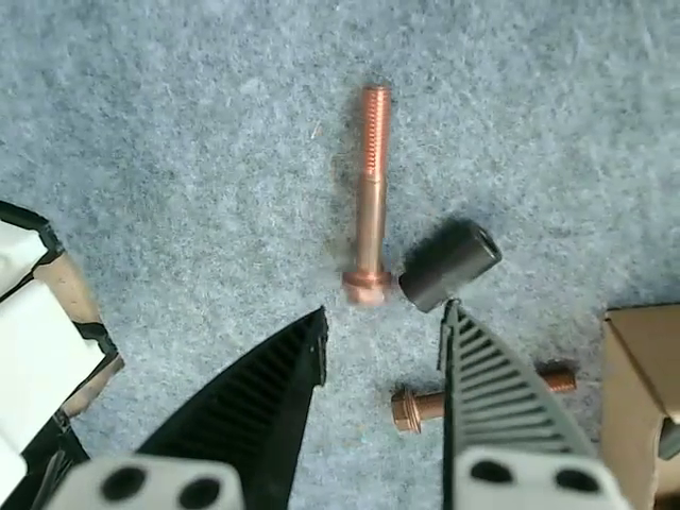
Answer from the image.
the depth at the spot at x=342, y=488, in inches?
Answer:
About 9.5in.
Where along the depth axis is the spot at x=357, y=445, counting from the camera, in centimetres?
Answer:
About 22.6cm.
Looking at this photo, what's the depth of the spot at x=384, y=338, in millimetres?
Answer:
About 197mm.
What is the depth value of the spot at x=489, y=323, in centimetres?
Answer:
About 18.9cm.
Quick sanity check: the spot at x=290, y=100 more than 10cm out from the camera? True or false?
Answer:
True.
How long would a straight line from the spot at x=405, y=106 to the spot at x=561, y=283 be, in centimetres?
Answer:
About 8.7cm.
